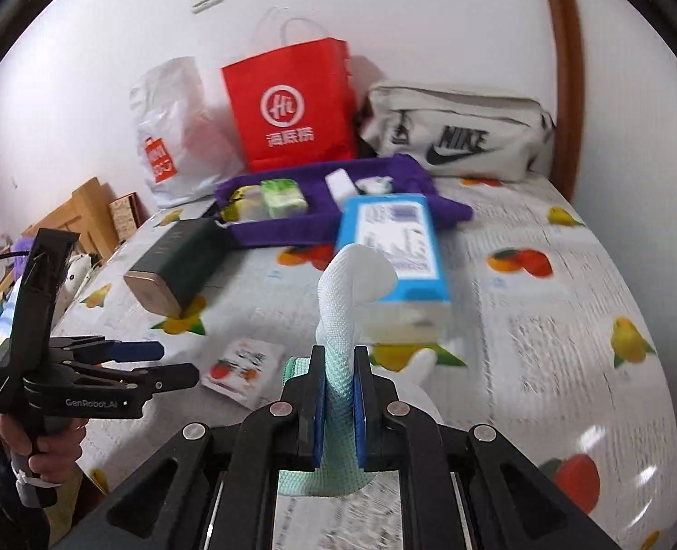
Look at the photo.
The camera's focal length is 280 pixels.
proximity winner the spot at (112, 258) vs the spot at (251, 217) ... spot at (251, 217)
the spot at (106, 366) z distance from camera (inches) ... 9.3
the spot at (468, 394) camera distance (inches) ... 6.9
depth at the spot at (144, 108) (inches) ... 15.5
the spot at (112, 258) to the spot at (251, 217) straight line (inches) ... 14.3
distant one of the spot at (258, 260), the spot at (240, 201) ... spot at (240, 201)
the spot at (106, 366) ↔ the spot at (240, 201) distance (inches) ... 11.9
